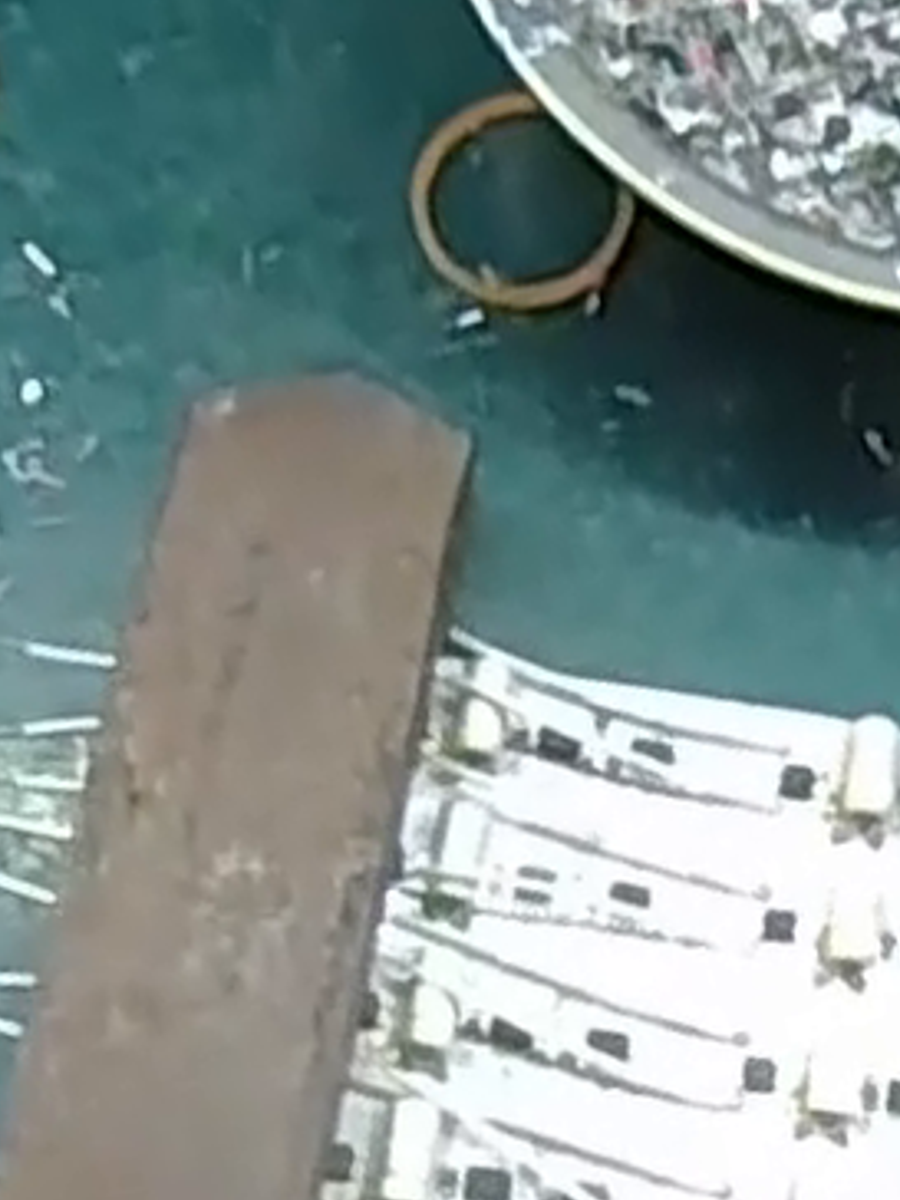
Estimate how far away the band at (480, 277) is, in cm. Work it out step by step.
Edge pixels: (429, 134), (599, 300)
Actual size ≈ 3.0 cm
Size in the image = √((599 - 429)² + (300 - 134)²) = 238 px
Focal length ≈ 2320 px
Distance = focal length × actual size / size in the image = 2320 × 3.0 / 238 = 29.2 cm
